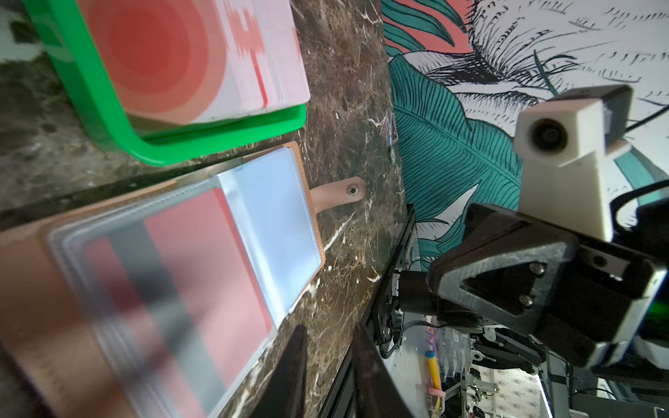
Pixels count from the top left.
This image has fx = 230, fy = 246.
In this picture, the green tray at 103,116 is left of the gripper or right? left
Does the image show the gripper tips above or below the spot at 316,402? above
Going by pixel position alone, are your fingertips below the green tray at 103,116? yes
